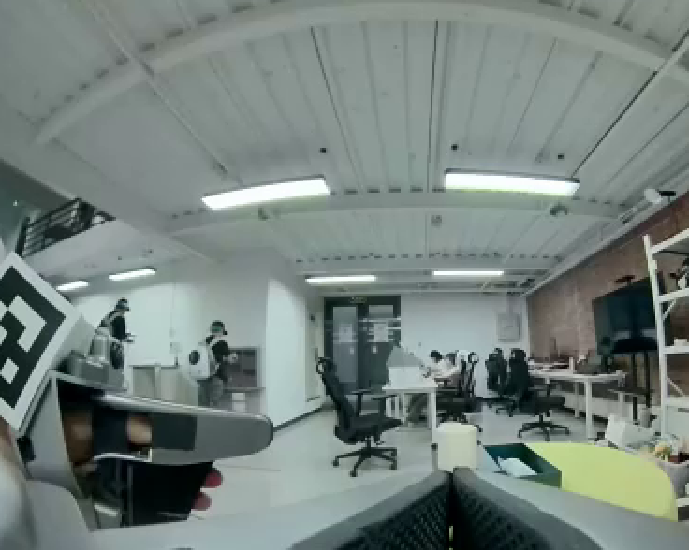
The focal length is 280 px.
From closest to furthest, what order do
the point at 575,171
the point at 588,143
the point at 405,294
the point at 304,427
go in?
the point at 588,143, the point at 575,171, the point at 304,427, the point at 405,294

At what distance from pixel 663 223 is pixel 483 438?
3512 millimetres

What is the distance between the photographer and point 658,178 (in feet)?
6.426

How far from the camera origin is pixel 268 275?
514.5cm

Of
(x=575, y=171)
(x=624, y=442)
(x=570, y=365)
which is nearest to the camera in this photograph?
(x=624, y=442)

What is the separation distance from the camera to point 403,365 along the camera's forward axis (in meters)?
3.092

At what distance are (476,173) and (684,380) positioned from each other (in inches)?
114.87

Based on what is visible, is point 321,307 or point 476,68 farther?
point 321,307

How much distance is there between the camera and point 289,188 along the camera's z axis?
2.753m

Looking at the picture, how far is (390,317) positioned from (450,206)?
3.258 meters

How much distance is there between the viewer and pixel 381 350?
226.13 inches

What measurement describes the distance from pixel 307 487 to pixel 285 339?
3306 mm

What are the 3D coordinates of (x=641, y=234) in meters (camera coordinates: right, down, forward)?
(3.436, -0.706, 2.237)

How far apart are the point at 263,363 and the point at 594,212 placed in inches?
211.61

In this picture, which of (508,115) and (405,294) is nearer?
(508,115)

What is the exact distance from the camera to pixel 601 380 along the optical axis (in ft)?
7.265

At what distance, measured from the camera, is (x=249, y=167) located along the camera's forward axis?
10.388 feet

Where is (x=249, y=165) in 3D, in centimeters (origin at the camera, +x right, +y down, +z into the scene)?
(-102.4, -114.9, 314.2)

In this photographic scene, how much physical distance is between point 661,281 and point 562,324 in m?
3.068

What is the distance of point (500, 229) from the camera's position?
3.963m

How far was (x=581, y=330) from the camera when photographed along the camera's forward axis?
11.224 feet

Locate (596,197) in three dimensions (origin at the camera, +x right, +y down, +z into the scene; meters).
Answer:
(3.014, -1.170, 2.660)

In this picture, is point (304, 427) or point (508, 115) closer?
point (508, 115)
